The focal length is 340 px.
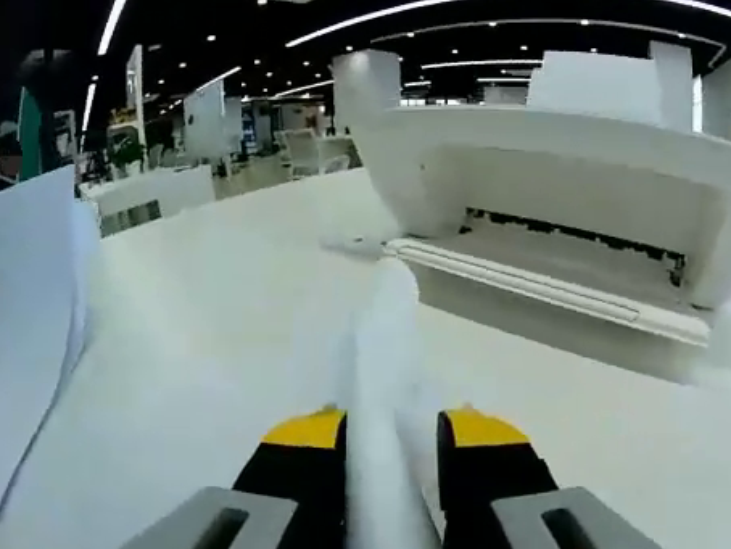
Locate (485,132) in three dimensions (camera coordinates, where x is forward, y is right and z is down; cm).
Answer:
(23.4, 9.2, -11.0)

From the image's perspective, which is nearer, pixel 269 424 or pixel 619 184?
pixel 269 424

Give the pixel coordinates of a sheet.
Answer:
[384, 400]

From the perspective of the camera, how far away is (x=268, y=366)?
205mm

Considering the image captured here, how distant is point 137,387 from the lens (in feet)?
0.593

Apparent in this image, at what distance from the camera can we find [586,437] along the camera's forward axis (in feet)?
0.417

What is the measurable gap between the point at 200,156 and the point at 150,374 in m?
2.880

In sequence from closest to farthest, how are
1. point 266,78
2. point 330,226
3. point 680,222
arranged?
point 680,222
point 330,226
point 266,78

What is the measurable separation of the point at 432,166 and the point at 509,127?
96 mm

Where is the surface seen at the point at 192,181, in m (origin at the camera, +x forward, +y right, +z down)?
(1.830, -1.070, -0.554)

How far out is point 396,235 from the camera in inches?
16.38

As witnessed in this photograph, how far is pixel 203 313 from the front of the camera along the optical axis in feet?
0.882

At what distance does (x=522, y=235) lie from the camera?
329 millimetres

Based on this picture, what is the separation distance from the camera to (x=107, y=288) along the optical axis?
32.5cm

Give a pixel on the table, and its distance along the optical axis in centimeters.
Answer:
[203,335], 23.8 centimeters

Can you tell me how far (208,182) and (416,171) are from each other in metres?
1.965

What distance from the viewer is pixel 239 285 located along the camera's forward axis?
31.5cm

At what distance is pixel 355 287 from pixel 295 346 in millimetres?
92

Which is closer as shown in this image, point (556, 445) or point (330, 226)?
point (556, 445)
